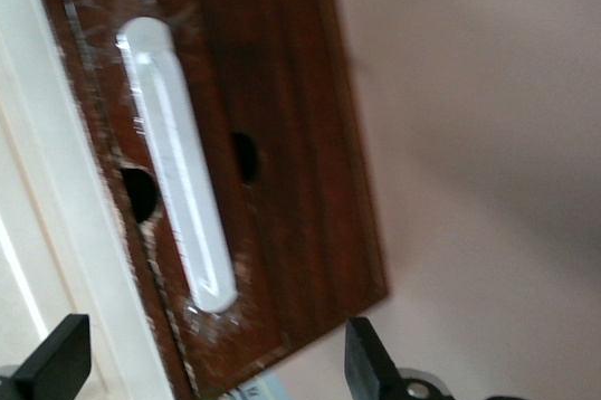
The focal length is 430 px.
**Question:** What direction, left or right, puts the gripper in line with the long white bar handle at (145,44)? Answer in a sentence.
**Answer:** The answer is left.

**Question:** How far is it, along the gripper's heading, from the fingertips to the long white bar handle at (145,44) in cm? Roughly is fine. Tell me briefly.
**Answer:** Still 13 centimetres.

**Question:** As seen by the hand camera, should the hand move up or down to line up on the long white bar handle at (145,44)? Tell me briefly.
**Answer:** Should be up.

